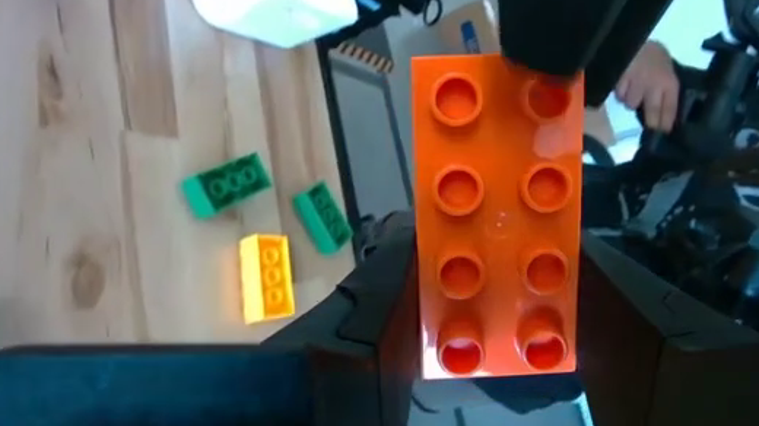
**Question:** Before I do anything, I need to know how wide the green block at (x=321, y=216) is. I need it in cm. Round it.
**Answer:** Approx. 3 centimetres

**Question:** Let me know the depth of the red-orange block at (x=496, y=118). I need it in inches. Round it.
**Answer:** Approx. 3 inches

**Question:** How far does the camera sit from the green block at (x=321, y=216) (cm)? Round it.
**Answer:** Approx. 44 centimetres

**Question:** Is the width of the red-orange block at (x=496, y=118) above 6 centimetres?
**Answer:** No

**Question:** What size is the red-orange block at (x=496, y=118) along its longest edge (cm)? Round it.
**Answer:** Approx. 6 centimetres

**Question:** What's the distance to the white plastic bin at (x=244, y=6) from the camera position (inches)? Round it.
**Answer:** Approx. 16 inches

